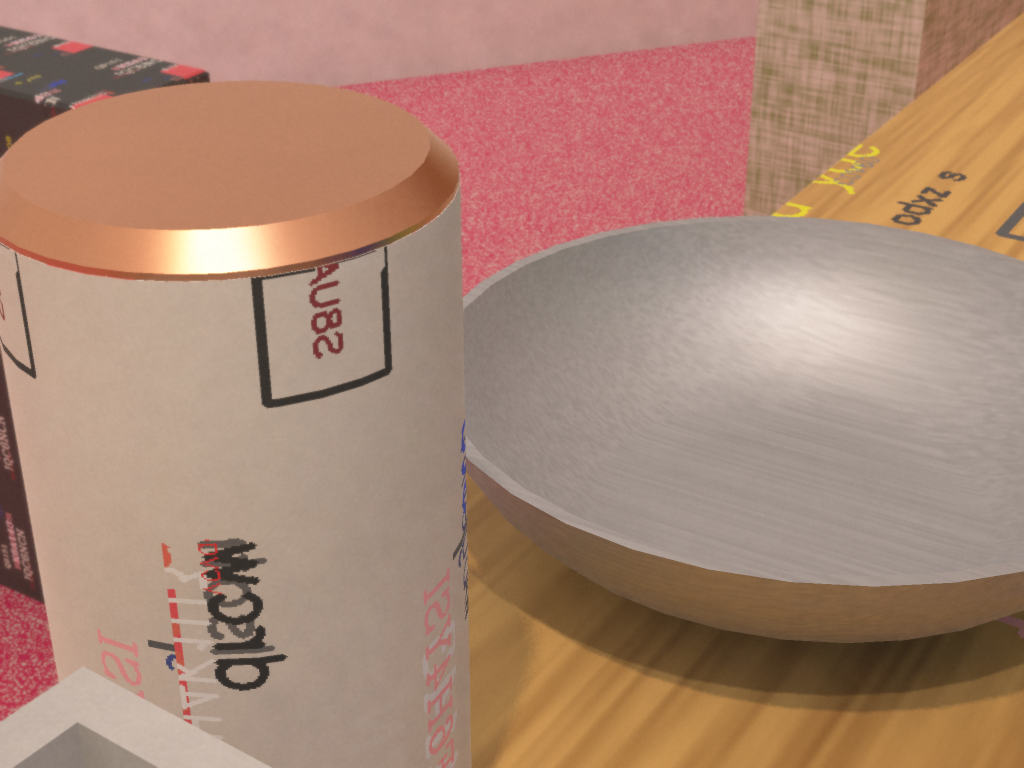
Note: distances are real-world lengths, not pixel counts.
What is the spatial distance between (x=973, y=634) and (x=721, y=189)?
2.490 metres

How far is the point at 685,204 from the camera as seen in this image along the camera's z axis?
8.900 ft

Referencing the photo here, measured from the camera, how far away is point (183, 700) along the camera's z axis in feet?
0.751

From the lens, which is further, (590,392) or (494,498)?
(590,392)

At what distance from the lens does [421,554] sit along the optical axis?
0.766 ft

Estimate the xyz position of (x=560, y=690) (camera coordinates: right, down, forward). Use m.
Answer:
(0.009, 0.059, 0.310)

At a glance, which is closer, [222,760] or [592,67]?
[222,760]

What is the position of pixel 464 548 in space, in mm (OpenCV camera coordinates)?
(-7, 25, 251)

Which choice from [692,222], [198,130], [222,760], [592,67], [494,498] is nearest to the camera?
[222,760]

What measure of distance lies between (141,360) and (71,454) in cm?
2.1

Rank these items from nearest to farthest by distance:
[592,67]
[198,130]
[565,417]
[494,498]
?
[198,130] → [494,498] → [565,417] → [592,67]

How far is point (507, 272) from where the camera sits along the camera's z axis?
0.383 m

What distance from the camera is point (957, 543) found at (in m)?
0.346

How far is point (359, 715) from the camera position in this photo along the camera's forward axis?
0.775 feet

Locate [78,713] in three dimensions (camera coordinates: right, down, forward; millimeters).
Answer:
(-51, 39, 190)

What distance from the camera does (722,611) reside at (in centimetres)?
28.7

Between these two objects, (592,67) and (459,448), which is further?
(592,67)

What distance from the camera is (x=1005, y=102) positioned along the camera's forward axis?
0.610 m

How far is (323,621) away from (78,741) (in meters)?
0.044

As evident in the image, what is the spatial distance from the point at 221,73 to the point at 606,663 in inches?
117.30

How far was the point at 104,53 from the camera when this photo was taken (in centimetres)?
151.5

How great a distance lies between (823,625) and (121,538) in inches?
5.05

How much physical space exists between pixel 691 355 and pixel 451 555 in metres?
0.173
